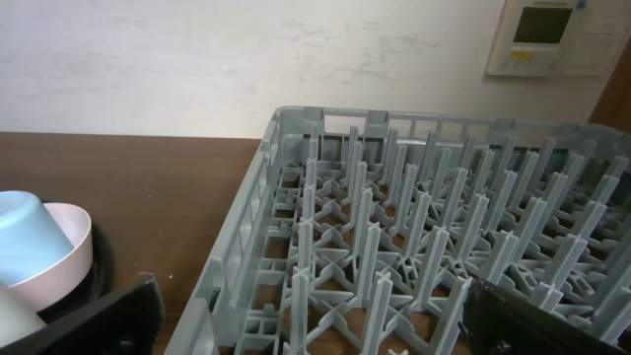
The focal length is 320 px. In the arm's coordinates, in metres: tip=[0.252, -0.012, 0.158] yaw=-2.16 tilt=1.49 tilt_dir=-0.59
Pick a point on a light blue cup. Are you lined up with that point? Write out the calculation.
Light blue cup: at (35, 246)
Where the gripper would land if lowered vertically: below the image
Error right in the image ≈ -0.225 m
Error up in the image ≈ 0.133 m
Image right, in the arm's axes = (cos(yaw), sin(yaw)) = (cos(-2.16), sin(-2.16)) = (-0.556, -0.831)
Image up, in the arm's axes = (-sin(yaw), cos(yaw)) = (0.831, -0.556)
Move = error right × image right + error up × image up = -0.225 × (-0.556, -0.831) + 0.133 × (0.831, -0.556) = (0.236, 0.113) m
Target = tip + move = (0.252, -0.012) + (0.236, 0.113) = (0.488, 0.101) m
Distance to move = √(0.236² + 0.113²) = 0.262 m
Lined up (within 0.02 m)? 0.262 ≥ 0.02, so no
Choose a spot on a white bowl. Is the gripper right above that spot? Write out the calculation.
White bowl: at (46, 287)
Where the gripper would land if lowered vertically: below the image
Error right in the image ≈ -0.216 m
Error up in the image ≈ 0.119 m
Image right, in the arm's axes = (cos(yaw), sin(yaw)) = (cos(-2.16), sin(-2.16)) = (-0.556, -0.831)
Image up, in the arm's axes = (-sin(yaw), cos(yaw)) = (0.831, -0.556)
Move = error right × image right + error up × image up = -0.216 × (-0.556, -0.831) + 0.119 × (0.831, -0.556) = (0.219, 0.113) m
Target = tip + move = (0.252, -0.012) + (0.219, 0.113) = (0.471, 0.101) m
Distance to move = √(0.219² + 0.113²) = 0.246 m
Lined up (within 0.02 m)? 0.246 ≥ 0.02, so no
